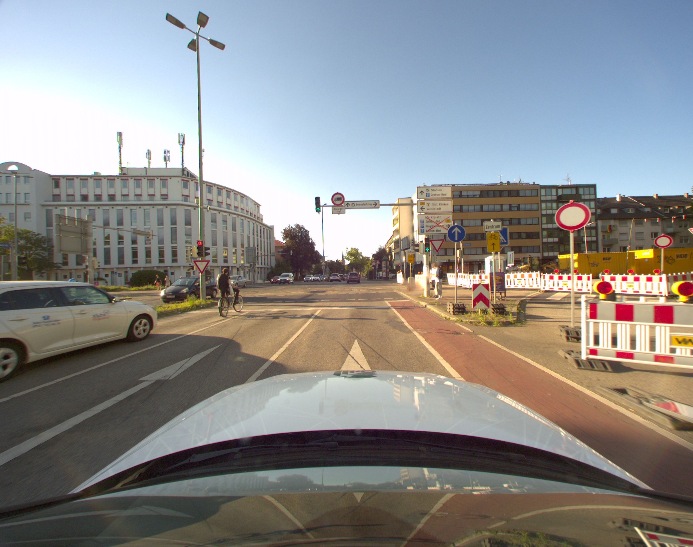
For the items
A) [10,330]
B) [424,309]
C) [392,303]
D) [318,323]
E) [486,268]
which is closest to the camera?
[10,330]

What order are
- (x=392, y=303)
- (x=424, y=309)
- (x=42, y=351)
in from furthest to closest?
(x=392, y=303)
(x=424, y=309)
(x=42, y=351)

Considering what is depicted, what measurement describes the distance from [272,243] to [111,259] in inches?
1457

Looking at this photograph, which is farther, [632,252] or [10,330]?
[632,252]

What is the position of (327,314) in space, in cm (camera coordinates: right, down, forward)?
(-88, 152, 943)

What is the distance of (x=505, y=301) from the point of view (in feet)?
35.9

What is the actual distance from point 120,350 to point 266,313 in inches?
194

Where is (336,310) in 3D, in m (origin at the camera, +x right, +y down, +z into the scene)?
(-0.62, 1.54, 10.49)

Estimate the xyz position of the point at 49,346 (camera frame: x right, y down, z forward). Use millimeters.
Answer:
(-5162, 1256, 4426)

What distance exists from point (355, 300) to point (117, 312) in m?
10.0

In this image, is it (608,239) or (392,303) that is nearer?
(392,303)

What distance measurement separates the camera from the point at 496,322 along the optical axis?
23.5 ft

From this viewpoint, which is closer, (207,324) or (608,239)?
(207,324)

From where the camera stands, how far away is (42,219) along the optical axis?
47692 mm

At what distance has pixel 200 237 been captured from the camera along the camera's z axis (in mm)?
60737

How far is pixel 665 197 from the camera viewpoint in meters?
58.4

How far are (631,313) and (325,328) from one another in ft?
19.6

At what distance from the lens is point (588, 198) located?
171 feet

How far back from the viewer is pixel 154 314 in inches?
261

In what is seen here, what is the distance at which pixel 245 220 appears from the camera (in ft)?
203

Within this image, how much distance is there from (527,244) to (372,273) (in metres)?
33.5

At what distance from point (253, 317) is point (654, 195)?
89093mm

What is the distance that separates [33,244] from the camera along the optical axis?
145ft
